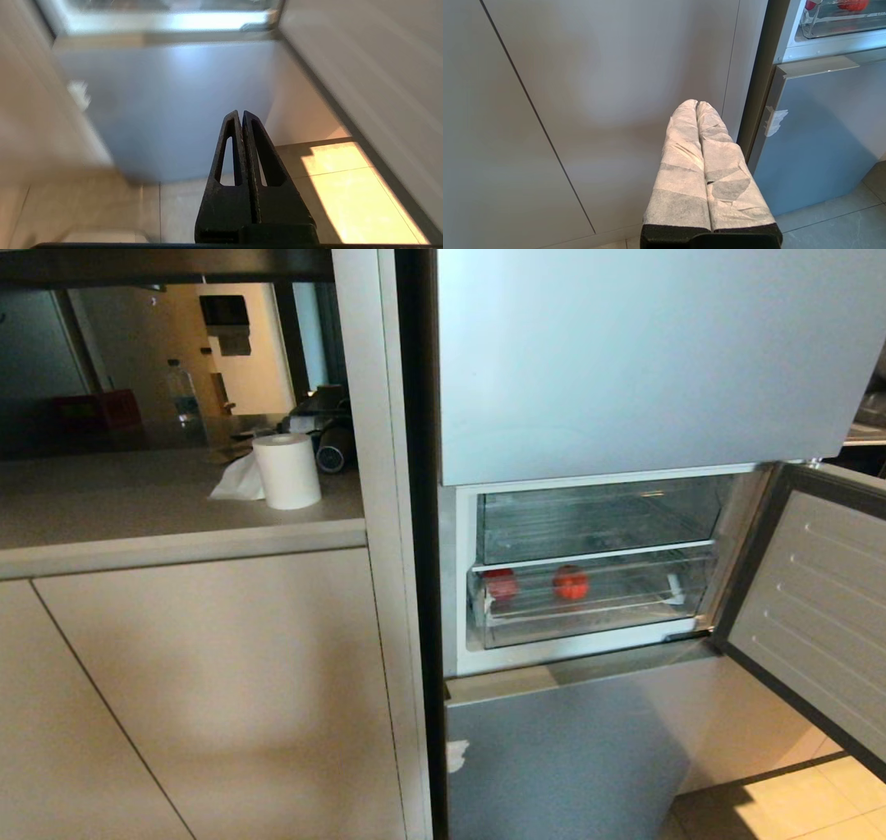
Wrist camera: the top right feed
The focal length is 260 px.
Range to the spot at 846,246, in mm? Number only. 1057
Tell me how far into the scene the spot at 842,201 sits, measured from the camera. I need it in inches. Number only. 47.3
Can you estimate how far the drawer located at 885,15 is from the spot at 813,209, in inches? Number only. 34.3
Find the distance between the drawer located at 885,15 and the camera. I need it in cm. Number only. 66.6
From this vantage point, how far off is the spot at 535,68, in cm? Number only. 48.9
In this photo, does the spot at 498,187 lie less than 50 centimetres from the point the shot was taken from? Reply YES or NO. NO.
